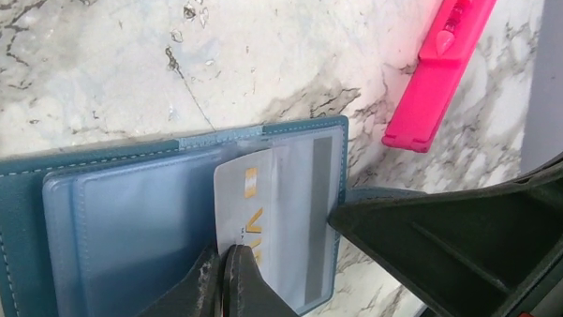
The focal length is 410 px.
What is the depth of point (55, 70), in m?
0.108
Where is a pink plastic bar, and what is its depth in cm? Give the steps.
Position in the image: (467, 3)
Opposite edges: (421, 47), (465, 67)
Apparent size = sqrt((465 - 421)**2 + (67 - 47)**2) = 48 px
True size ~ 2.7 cm
Depth = focal length * true size / apparent size = 410 * 2.7 / 48 = 23.1 cm
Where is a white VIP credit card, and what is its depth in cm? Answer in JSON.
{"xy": [244, 190], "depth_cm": 15.7}
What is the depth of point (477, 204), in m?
0.169
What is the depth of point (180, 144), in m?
0.141
